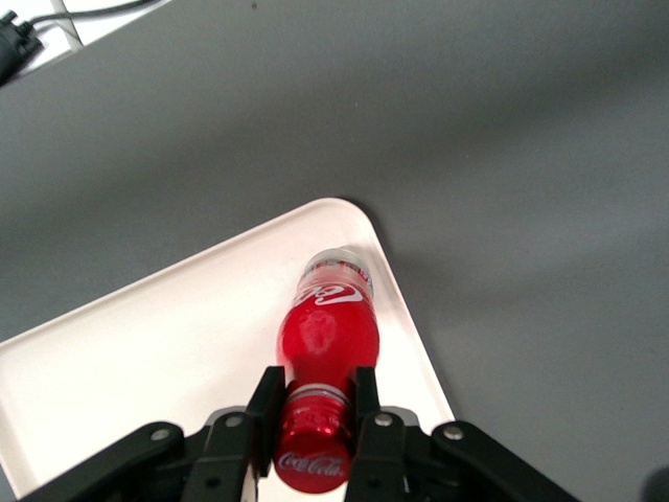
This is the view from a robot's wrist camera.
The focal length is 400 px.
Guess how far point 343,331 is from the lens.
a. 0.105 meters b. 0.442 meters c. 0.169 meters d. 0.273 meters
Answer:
c.
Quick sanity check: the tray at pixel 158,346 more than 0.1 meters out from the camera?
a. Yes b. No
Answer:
a.
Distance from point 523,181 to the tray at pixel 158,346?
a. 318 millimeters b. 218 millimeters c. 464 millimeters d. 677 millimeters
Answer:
a.
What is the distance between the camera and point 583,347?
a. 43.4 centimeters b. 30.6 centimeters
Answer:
b.
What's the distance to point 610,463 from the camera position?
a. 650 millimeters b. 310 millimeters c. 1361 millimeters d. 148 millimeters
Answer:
b.
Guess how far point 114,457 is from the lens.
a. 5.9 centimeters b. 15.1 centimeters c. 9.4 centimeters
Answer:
c.
